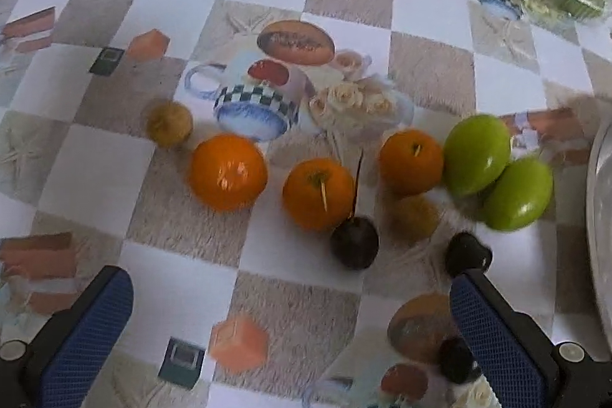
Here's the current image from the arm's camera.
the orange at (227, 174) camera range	18 cm
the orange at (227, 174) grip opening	4 cm
